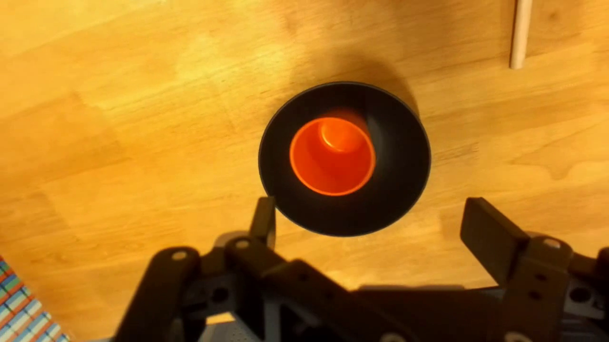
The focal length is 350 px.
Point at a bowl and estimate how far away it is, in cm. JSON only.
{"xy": [397, 190], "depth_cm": 38.6}
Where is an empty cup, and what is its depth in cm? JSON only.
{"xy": [332, 164], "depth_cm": 38.9}
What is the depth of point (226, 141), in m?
0.420
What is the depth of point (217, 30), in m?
0.362
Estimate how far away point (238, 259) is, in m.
0.107
